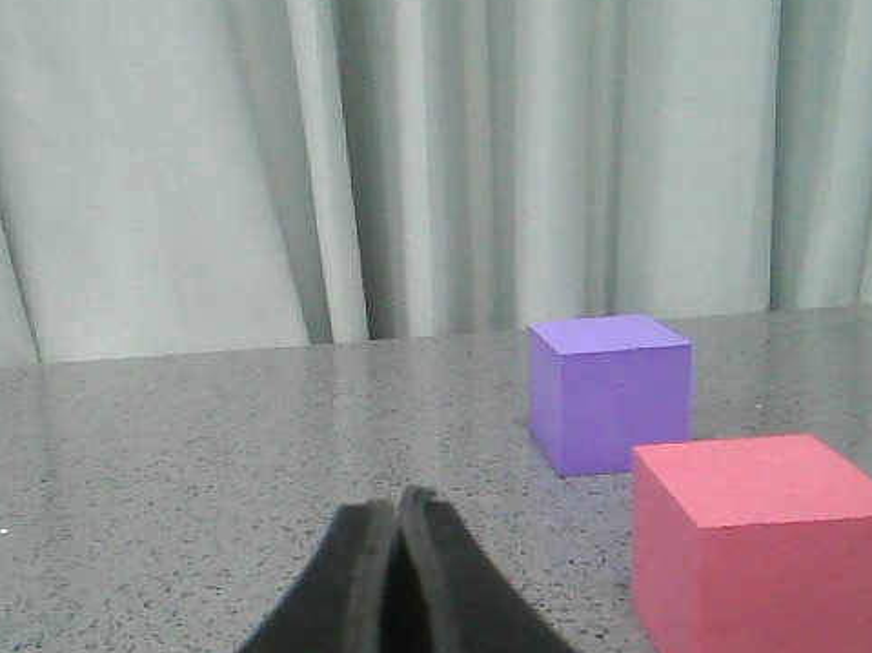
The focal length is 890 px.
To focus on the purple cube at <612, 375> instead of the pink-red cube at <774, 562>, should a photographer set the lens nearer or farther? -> farther
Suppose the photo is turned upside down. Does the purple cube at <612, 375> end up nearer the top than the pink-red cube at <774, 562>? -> no
